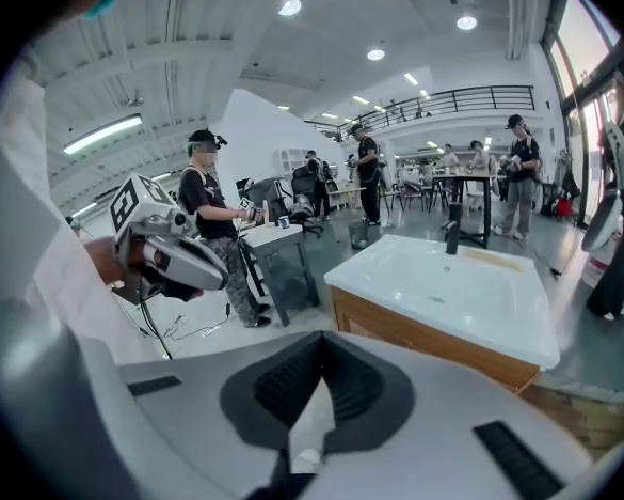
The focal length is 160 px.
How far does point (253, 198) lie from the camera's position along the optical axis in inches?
104.13

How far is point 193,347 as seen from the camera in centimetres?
121.7

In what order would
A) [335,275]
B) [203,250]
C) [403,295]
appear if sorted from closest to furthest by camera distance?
[203,250] → [403,295] → [335,275]

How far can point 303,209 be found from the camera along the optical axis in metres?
2.326

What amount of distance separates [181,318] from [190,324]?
24.5cm

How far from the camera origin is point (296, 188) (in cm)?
264.8

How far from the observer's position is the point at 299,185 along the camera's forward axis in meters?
2.609

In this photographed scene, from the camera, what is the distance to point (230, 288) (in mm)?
1205

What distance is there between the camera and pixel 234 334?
1324 millimetres

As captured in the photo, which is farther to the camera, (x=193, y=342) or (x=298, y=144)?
(x=298, y=144)

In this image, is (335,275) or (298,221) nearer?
(335,275)

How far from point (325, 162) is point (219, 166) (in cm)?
208.1

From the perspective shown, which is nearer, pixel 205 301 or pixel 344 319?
pixel 344 319

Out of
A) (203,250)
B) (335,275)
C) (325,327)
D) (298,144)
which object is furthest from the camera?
(298,144)

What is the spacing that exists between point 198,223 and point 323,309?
1240 millimetres

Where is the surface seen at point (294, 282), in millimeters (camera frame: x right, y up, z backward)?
(-180, -340, -1664)

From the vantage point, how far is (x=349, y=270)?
1.702 feet

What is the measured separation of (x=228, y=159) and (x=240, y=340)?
302.8cm

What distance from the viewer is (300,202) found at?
8.197 feet

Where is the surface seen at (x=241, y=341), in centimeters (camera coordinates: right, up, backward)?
(-61.9, -78.4, -124.0)

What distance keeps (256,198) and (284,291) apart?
179.4 centimetres

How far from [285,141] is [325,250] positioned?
11.007 feet

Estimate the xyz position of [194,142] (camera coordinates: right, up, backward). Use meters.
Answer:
(-0.869, 0.775, -0.917)
